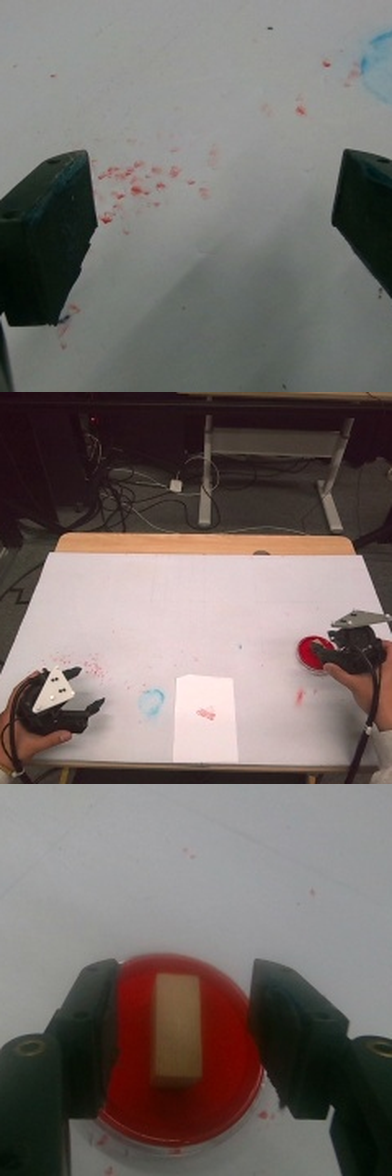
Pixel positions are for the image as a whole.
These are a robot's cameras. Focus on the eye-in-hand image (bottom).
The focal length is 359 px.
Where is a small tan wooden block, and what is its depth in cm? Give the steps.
Location: (177, 1031)
Edge pixels: (154, 1031), (200, 1031)
Size in the image = 200 − 154 = 46 px
True size ≈ 1.5 cm
Depth = focal length × true size / size in the image = 359 × 1.5 / 46 = 11.7 cm
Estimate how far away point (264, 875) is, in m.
0.204
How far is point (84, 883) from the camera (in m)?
0.186
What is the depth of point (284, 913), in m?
0.194
